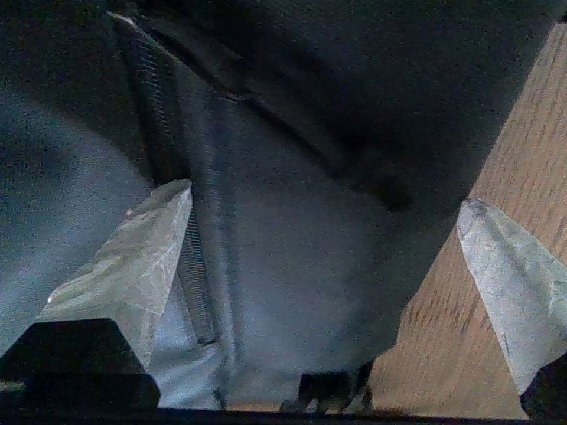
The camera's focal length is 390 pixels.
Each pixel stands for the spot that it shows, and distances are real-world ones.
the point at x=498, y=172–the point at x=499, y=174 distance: 0.3 centimeters
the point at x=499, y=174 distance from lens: 22.5 centimeters
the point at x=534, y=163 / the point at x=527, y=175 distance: 0.8 centimeters
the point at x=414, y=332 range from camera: 30.7 centimeters
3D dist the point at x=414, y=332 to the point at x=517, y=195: 13.5 centimeters
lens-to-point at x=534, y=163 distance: 22.5 centimeters
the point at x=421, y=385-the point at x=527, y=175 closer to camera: the point at x=527, y=175
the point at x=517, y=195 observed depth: 23.9 centimeters
